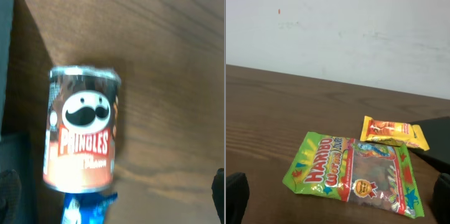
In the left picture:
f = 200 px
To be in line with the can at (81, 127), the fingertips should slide 26 millimetres left.
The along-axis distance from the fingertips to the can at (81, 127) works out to 73 millimetres.
